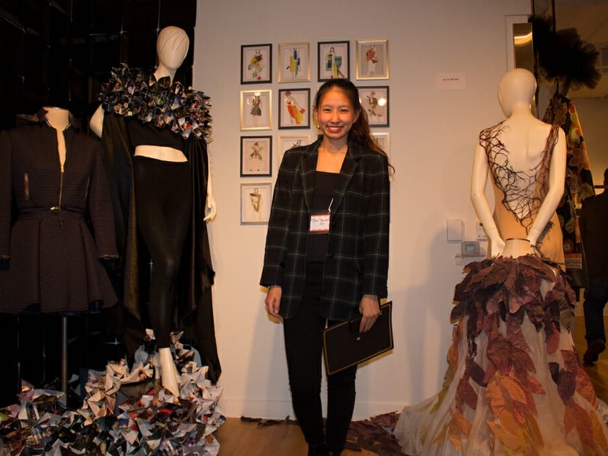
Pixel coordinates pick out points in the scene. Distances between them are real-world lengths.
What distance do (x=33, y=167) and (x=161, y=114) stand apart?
0.65 m

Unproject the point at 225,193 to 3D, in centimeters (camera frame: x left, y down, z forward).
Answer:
(52, -23, 294)

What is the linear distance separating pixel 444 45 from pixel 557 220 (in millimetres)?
1413

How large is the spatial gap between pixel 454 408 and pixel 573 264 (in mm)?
1160

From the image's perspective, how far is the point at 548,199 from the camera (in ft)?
6.15

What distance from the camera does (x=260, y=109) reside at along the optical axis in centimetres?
294

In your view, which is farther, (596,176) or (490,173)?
(596,176)

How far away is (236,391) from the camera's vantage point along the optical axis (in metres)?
2.88

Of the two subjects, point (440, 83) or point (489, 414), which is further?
point (440, 83)

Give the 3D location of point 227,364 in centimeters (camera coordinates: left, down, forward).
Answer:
(50, 88, 290)

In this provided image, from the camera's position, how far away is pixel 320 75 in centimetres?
291

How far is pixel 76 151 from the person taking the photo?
2189 millimetres

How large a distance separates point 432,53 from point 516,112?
1.00 metres

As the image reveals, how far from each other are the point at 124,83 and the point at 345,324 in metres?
1.65

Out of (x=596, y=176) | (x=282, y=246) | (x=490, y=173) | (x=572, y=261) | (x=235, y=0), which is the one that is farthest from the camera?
(x=596, y=176)

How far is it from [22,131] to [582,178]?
3.13 metres

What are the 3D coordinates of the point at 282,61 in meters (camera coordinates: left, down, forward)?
(0.14, -1.10, 2.93)

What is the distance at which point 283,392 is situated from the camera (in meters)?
2.84

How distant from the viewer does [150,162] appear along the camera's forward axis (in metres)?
2.24

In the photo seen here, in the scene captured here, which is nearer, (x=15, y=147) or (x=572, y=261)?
(x=15, y=147)

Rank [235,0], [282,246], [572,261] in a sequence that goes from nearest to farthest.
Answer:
[282,246] → [572,261] → [235,0]

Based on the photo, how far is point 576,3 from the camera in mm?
3251

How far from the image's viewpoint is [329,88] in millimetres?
1806
